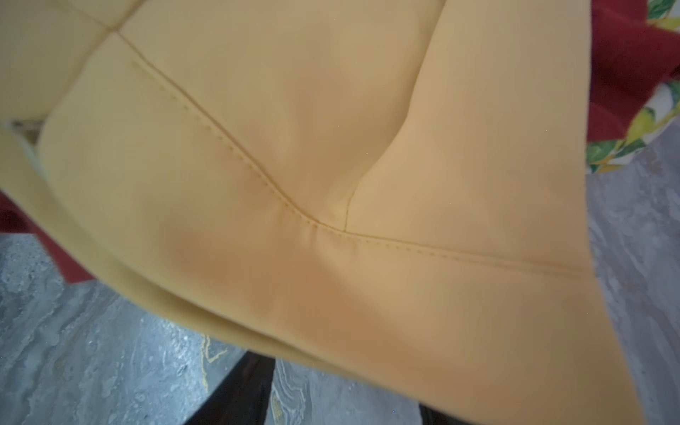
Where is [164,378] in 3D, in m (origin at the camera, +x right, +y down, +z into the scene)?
(-0.101, 0.091, 0.136)

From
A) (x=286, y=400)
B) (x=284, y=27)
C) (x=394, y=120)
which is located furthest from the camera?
(x=286, y=400)

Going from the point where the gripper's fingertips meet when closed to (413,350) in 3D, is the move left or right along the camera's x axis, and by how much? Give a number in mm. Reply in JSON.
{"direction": "right", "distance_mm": 20}

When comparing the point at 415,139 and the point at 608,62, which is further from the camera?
the point at 608,62

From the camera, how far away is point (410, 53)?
9.2 cm

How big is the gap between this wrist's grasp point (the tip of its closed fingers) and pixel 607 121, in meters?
0.148

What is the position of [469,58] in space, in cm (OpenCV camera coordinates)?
(4.7, -5.1, 8.8)

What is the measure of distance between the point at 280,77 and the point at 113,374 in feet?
0.600

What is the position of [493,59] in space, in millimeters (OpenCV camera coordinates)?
(55, -50, 87)

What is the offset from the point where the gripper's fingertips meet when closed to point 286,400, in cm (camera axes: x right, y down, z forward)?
(-2.9, 4.7, 3.5)

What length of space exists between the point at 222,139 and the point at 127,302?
0.152m

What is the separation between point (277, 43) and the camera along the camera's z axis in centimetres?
6.9

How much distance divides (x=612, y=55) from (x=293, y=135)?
0.470 ft

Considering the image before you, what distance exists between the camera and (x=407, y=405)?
125 millimetres

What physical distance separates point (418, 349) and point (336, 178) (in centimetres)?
5.3

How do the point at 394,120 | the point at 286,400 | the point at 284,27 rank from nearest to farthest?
the point at 284,27, the point at 394,120, the point at 286,400

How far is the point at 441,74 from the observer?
3.50 inches

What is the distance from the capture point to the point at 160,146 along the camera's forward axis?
57mm

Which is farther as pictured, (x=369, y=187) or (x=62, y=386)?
(x=62, y=386)

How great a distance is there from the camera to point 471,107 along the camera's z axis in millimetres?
84

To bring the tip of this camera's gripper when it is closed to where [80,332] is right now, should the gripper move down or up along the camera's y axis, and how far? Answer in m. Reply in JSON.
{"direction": "down", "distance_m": 0.021}

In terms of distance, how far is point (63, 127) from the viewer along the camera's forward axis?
0.183 feet

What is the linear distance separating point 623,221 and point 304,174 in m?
0.194

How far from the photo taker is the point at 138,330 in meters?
0.143

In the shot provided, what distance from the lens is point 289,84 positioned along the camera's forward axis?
71 millimetres

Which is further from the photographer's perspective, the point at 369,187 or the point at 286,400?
the point at 286,400

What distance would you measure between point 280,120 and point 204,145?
0.070 feet
